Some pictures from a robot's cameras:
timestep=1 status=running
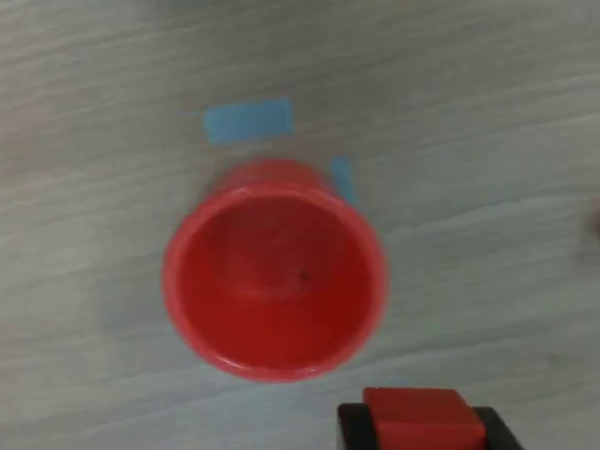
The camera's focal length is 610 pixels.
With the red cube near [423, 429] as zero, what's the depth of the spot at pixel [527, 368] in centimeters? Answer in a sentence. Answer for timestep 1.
Along the optical axis, the spot at pixel [527, 368] lies beyond the red cube near [423, 429] by 22.1 cm.
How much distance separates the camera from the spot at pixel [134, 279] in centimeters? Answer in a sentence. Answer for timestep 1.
The spot at pixel [134, 279] sits 33.5 cm from the camera.
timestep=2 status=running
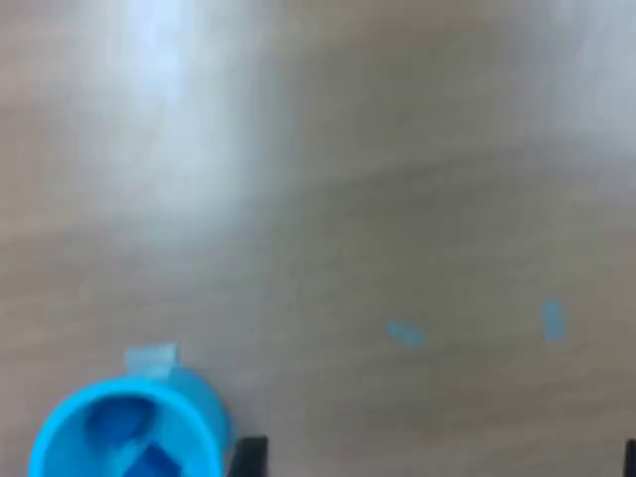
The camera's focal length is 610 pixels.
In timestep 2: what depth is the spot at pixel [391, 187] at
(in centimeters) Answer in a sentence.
The camera depth at the spot at pixel [391, 187] is 38.0 cm.
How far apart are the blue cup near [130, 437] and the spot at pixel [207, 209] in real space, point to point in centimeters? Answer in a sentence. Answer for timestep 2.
From the blue cup near [130, 437] to the spot at pixel [207, 209] it is 14.8 cm.
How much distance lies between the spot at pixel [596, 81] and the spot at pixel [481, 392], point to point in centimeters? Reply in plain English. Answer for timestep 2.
Straight-line distance, the spot at pixel [596, 81] to the spot at pixel [481, 392]: 20.6 cm.
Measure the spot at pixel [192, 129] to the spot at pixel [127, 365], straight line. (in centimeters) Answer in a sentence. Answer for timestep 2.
A string stretched from the spot at pixel [192, 129] to the spot at pixel [127, 365] would measure 15.3 cm.
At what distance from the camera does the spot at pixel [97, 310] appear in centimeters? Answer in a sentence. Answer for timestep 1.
The camera is separated from the spot at pixel [97, 310] by 34.0 cm.
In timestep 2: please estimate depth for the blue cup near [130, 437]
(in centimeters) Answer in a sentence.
The distance from the camera to the blue cup near [130, 437] is 37.8 cm.
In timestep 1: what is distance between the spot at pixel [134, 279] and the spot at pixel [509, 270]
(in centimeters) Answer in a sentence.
The estimated distance from the spot at pixel [509, 270] to the spot at pixel [134, 279] is 20.7 cm.
